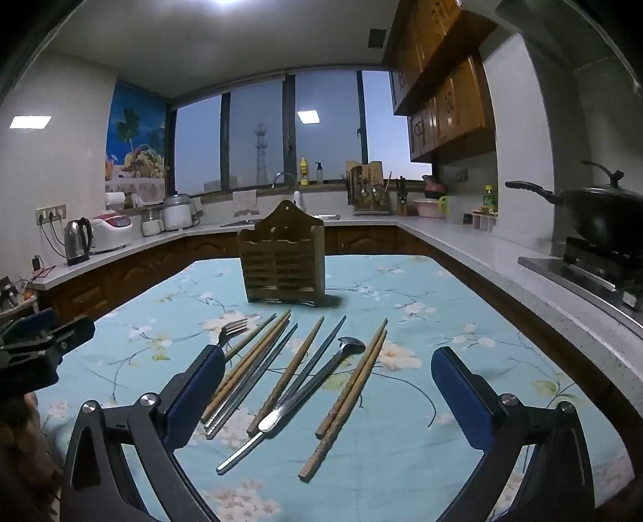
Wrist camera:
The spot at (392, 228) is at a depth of 1439 millimeters.
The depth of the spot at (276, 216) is 471 millimeters.
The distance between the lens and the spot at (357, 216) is 1757 millimeters.
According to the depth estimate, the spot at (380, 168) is 1773 millimeters from the camera.
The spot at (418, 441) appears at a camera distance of 158 millimeters.
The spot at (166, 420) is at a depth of 54 millimeters.
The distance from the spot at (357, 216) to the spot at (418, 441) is 1702 millimeters.
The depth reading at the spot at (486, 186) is 1088 millimeters.
